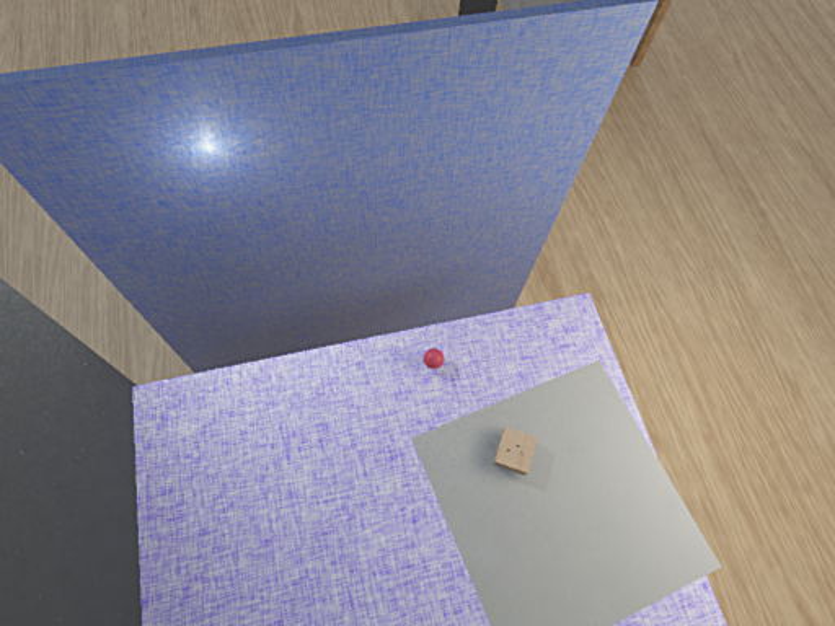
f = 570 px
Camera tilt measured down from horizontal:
65°
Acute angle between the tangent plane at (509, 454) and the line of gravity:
89°
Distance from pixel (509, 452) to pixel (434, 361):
223 mm
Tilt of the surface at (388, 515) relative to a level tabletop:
0°
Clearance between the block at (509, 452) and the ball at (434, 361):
170 mm
